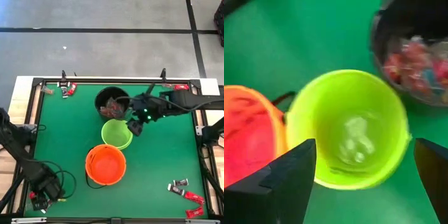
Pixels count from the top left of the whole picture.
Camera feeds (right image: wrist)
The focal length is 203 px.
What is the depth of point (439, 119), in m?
0.336
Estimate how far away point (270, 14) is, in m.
0.464
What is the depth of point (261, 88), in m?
0.420
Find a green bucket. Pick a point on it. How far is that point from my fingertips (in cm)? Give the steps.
Where the fingertips would meet: at (368, 147), depth ≈ 10.9 cm
Green bucket: at (349, 130), depth ≈ 35.9 cm
Forward = object depth − fingertip depth = 35.9 − 10.9 = 25.0 cm
Right of the fingertips ≈ -1.0 cm
Down from the fingertips ≈ 1.3 cm
Distance = √(forward² + right² + down²) = √(25.0² + (-1.0)² + 1.3²) = 25.1 cm
